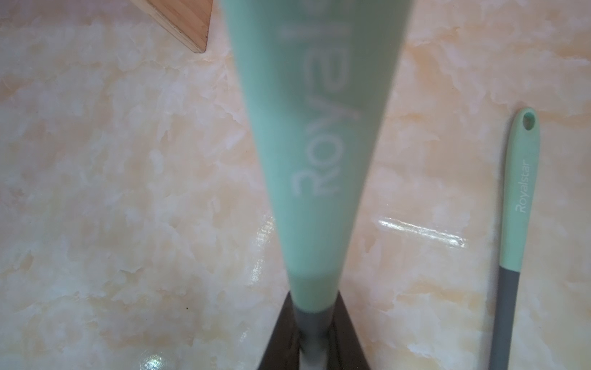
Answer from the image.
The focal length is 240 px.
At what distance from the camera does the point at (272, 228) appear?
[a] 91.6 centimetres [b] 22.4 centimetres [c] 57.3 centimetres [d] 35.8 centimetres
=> [b]
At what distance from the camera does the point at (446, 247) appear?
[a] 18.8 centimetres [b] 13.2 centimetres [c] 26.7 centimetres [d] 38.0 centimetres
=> [a]
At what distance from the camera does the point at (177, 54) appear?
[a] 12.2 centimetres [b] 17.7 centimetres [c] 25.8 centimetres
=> [c]
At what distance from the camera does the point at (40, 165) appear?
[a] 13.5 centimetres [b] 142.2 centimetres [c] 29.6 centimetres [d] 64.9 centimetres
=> [c]
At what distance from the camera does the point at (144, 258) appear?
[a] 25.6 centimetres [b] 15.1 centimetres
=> [a]
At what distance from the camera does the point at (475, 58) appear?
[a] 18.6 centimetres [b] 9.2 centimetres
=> [a]
